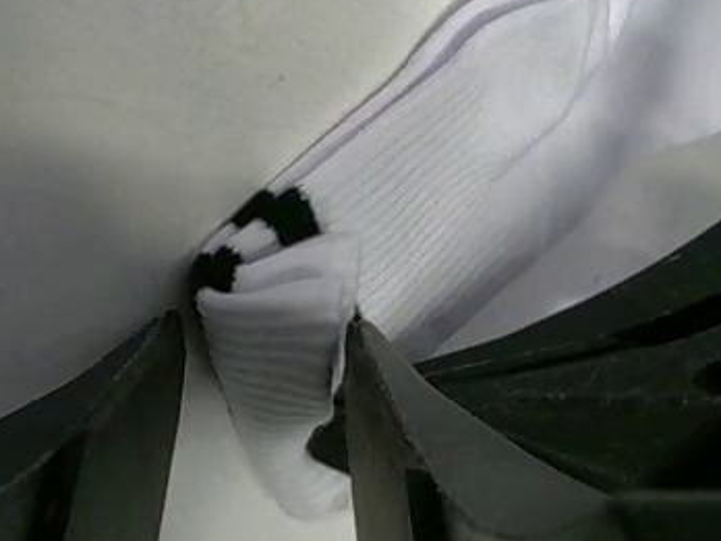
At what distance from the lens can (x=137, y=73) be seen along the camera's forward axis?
0.410 feet

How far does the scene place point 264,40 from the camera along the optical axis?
0.141 m

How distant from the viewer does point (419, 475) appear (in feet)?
0.264

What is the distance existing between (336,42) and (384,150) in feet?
0.083

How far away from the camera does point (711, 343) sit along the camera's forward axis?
0.161 m

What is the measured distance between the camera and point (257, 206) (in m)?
0.153

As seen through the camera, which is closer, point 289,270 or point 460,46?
point 289,270

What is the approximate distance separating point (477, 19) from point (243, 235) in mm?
71

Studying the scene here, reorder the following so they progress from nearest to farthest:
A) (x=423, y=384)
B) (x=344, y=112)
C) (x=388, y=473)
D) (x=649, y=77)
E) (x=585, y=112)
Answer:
(x=388, y=473) → (x=423, y=384) → (x=344, y=112) → (x=585, y=112) → (x=649, y=77)

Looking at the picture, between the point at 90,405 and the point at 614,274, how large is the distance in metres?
0.219

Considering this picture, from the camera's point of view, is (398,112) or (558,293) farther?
(558,293)

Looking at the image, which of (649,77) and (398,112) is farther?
(649,77)

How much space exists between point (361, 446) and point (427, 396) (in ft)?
0.038

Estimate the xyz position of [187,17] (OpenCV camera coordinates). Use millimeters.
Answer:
(-28, -41, 127)

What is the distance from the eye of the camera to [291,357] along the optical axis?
0.154 m

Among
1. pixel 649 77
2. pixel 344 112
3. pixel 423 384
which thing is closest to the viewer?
pixel 423 384

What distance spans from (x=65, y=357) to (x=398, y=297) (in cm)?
8.0

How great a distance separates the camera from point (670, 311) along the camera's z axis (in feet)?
0.557

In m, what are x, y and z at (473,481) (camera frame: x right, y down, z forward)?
(0.011, 0.020, 0.080)

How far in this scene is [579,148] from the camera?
0.756ft

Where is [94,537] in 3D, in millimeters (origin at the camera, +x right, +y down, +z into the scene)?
(-29, 30, 88)

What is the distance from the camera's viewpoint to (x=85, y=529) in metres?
0.085

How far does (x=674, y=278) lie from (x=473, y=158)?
50 mm
